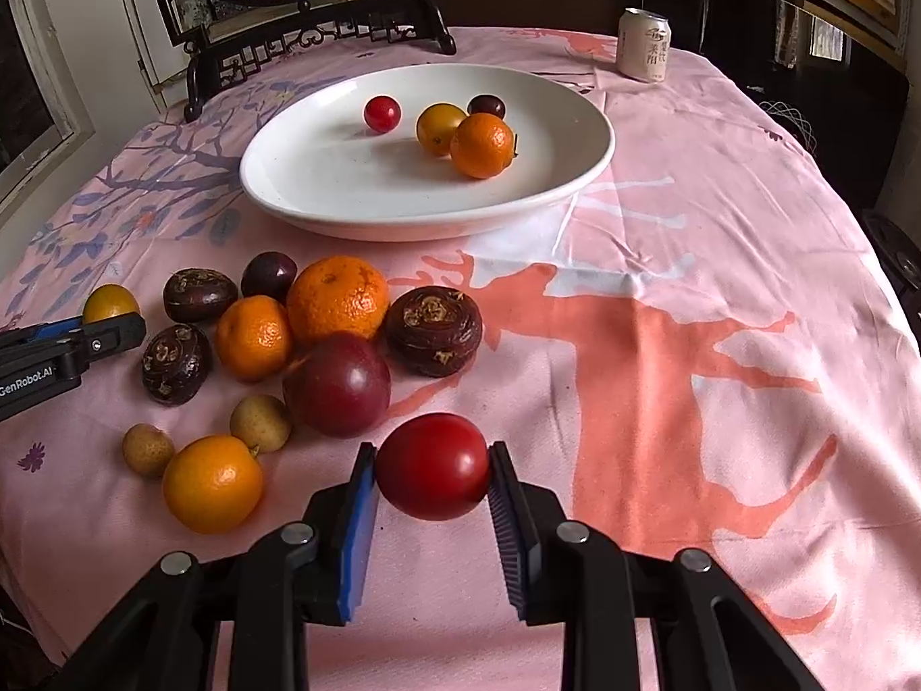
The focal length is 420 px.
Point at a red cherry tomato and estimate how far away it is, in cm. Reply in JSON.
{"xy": [432, 468], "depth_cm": 10.3}
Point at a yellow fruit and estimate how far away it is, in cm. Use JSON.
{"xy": [109, 300], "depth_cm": 17.0}
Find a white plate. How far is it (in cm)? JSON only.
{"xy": [315, 166], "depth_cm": 27.2}
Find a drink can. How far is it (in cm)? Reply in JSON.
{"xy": [642, 32], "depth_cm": 32.1}
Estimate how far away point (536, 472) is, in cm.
14.5
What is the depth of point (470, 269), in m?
0.205
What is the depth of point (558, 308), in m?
0.185
